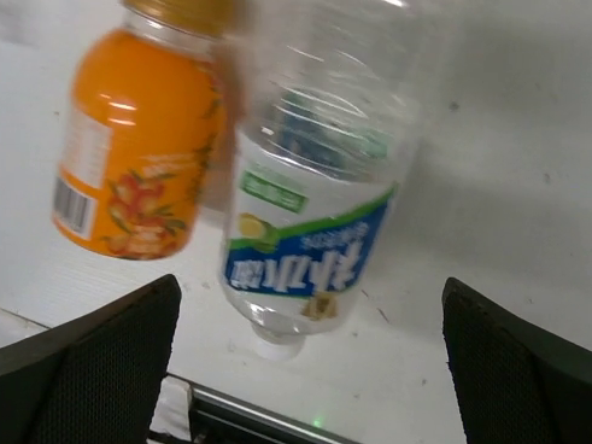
Question: whats closer to the camera the surface at <148, 158> or the surface at <569, 367>
Format: JSON
Answer: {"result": "surface at <569, 367>"}

Question: whats closer to the camera the surface at <410, 383> or the surface at <435, 165>
Format: JSON
Answer: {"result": "surface at <435, 165>"}

Question: whats closer to the camera the surface at <280, 124> or the surface at <227, 62>
Format: JSON
Answer: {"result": "surface at <280, 124>"}

Question: need distance the surface at <569, 367> to the surface at <435, 165>
Answer in cm. Format: JSON
Answer: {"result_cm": 14.4}

Question: Guess how far the surface at <292, 416> is from the lens. Answer in cm. Format: JSON
Answer: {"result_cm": 34.9}

Question: How far does the surface at <410, 383> sit from the surface at <227, 62>? Answer in cm. Format: JSON
Answer: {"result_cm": 21.2}

